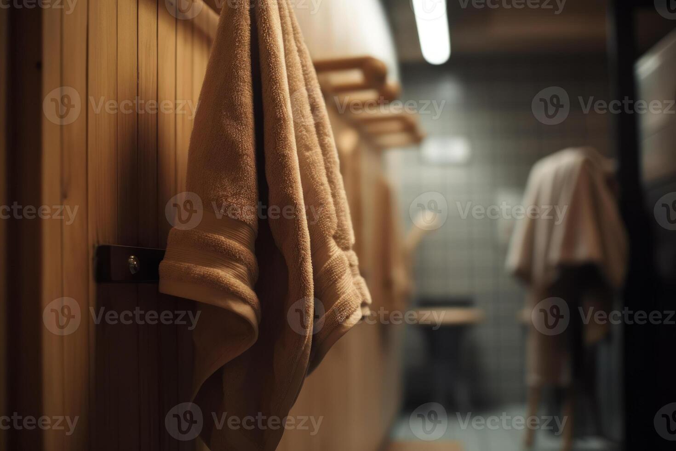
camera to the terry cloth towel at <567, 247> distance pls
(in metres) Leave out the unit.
2.676

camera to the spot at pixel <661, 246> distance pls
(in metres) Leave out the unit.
2.400

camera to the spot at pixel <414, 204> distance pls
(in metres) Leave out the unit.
3.752

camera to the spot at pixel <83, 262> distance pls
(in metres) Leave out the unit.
1.269

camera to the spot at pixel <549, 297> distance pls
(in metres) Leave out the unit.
2.813

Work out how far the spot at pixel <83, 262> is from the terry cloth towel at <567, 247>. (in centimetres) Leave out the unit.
181.9

